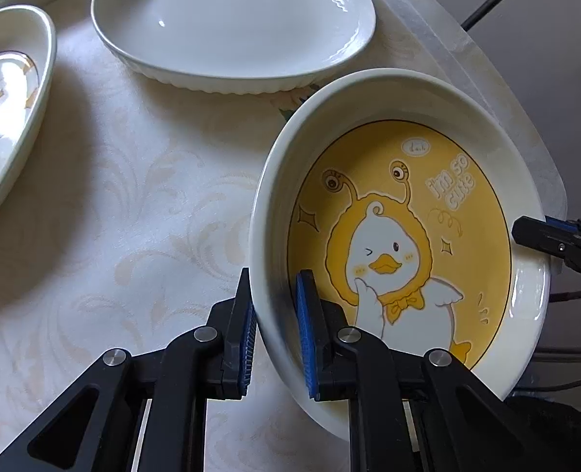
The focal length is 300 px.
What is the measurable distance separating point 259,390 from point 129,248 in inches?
2.99

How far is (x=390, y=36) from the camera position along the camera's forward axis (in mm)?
166

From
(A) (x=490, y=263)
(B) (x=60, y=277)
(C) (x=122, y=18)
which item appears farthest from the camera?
(A) (x=490, y=263)

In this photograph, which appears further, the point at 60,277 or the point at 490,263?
the point at 490,263

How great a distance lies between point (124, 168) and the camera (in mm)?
108

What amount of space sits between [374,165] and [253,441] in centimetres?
14.4

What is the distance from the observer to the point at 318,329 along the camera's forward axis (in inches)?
3.39

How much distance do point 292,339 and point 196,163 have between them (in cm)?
8.0

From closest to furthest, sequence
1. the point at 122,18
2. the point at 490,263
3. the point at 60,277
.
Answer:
the point at 60,277 < the point at 122,18 < the point at 490,263

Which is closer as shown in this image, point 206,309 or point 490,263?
point 206,309

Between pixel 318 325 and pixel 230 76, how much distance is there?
0.325 ft

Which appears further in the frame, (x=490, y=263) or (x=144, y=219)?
(x=490, y=263)

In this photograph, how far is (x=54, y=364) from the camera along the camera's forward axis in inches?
3.38

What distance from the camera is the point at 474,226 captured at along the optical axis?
0.156 metres

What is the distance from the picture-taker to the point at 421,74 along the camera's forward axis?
13.2 cm

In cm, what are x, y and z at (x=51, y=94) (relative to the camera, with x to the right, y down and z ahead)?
(-12.0, -6.7, 10.0)

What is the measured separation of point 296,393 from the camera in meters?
0.096

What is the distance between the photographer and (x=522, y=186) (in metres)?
0.150

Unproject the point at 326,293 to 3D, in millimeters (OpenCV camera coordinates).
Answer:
(16, 26, 130)

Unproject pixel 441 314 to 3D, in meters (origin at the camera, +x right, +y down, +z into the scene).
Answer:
(0.080, 0.043, 0.140)

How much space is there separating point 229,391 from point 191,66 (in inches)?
5.47

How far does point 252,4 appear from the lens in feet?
0.461

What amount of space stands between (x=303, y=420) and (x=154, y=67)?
164 millimetres
